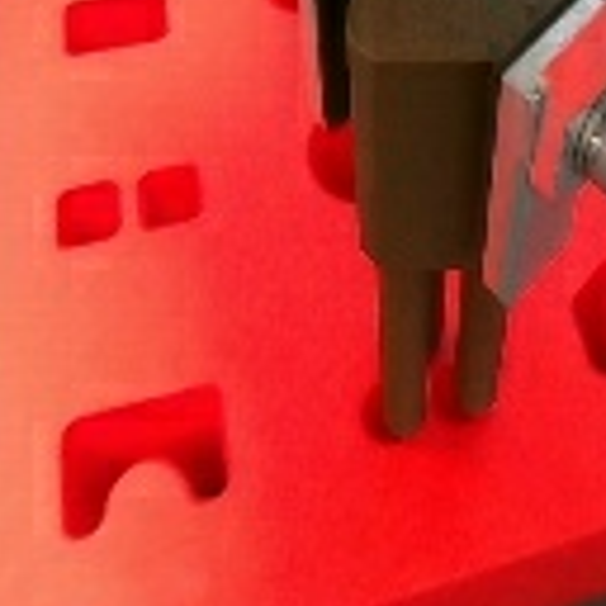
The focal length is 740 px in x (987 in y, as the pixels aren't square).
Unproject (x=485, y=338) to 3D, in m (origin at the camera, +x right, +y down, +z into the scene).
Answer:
(0.044, 0.007, 0.176)

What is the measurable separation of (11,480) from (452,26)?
0.471 ft

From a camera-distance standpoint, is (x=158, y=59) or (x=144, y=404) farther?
(x=158, y=59)

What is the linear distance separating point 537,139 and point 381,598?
0.328 ft

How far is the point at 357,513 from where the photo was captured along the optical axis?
190mm

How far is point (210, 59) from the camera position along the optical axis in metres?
0.269

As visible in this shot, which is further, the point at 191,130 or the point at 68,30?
the point at 68,30

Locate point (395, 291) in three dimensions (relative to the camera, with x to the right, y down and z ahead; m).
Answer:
(0.020, -0.002, 0.159)

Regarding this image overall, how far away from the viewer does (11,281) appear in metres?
0.228

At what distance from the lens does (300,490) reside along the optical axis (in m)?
0.193

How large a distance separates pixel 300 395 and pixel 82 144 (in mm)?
103

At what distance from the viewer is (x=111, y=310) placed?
222mm

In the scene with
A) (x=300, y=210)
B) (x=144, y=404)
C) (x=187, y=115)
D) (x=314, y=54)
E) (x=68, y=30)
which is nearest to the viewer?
(x=314, y=54)

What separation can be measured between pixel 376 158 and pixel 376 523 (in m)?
0.084

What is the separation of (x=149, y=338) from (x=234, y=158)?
0.186 feet

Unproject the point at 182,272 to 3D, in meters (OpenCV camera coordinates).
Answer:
(-0.035, -0.007, 0.227)

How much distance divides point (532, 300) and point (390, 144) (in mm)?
105

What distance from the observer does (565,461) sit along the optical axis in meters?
0.192

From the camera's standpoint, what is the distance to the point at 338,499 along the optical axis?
19.2 centimetres

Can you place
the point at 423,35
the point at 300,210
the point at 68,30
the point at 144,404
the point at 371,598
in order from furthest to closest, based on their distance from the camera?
the point at 68,30 → the point at 300,210 → the point at 144,404 → the point at 371,598 → the point at 423,35

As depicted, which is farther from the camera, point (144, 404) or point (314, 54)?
point (144, 404)

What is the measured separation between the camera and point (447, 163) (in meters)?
0.130

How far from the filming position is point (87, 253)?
23.2 centimetres
